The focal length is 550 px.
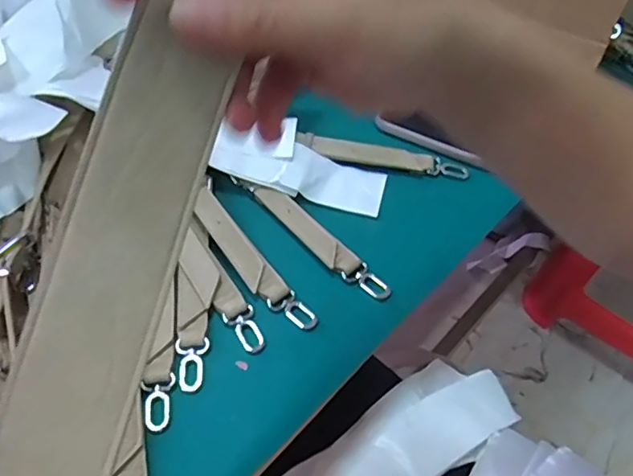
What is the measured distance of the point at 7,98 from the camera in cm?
47.8

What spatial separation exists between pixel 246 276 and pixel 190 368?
0.296ft

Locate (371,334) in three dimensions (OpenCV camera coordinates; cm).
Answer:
(4.5, 7.9, 45.5)

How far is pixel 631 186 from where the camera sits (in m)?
0.260

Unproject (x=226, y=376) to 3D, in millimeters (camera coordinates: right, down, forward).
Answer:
(-70, 107, 427)

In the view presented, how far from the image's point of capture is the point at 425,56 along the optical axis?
20.8cm

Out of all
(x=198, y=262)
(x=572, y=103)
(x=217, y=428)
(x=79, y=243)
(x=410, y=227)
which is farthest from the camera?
(x=410, y=227)

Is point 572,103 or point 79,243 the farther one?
point 572,103

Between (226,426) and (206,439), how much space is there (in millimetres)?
16

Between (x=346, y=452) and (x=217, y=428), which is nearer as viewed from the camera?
(x=217, y=428)

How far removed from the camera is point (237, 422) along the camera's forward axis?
40.7cm

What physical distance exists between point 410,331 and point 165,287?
1.153 meters

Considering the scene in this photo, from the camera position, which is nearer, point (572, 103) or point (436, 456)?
point (572, 103)

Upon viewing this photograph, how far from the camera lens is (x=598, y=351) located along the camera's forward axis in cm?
133.6

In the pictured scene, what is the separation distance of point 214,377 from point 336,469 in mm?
154

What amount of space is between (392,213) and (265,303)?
0.159 m

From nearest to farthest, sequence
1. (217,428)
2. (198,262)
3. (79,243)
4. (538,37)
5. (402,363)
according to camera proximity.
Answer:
1. (79,243)
2. (538,37)
3. (217,428)
4. (198,262)
5. (402,363)

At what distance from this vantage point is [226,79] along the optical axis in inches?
7.75

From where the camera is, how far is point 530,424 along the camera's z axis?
1.191 meters

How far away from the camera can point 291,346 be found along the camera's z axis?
448 mm

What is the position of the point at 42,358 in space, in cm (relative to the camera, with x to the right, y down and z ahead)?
(-8.7, 3.8, 17.5)

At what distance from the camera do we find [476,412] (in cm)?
54.3

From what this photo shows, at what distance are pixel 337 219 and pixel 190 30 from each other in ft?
1.185
